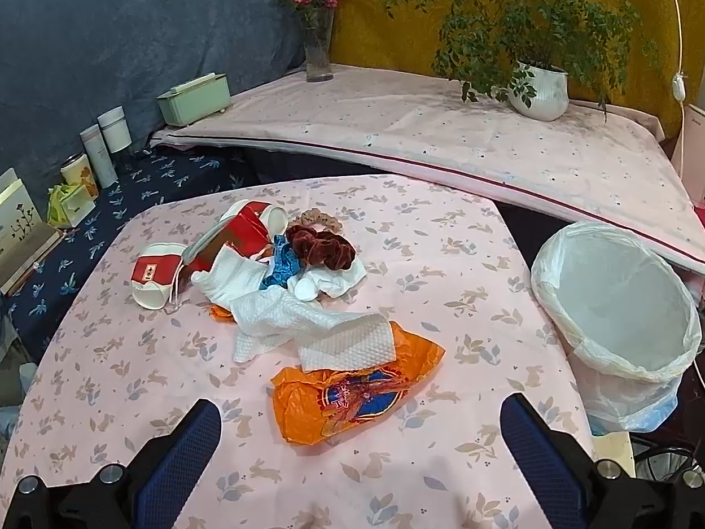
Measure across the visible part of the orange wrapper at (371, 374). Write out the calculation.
True size ≈ 15.1 cm
Opposite edges: (275, 419), (438, 344)
Apparent size = √((438 − 275)² + (419 − 344)²) = 179 px
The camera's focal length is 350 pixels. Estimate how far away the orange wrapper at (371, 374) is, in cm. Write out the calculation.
Distance from the camera = focal length × true size ÷ apparent size = 350 × 15.1 ÷ 179 = 29.5 cm
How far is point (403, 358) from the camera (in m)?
0.308
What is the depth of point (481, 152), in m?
0.528
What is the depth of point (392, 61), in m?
1.051
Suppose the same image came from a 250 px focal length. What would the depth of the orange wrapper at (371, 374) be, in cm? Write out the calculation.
Distance from the camera = focal length × true size ÷ apparent size = 250 × 15.1 ÷ 179 = 21.1 cm
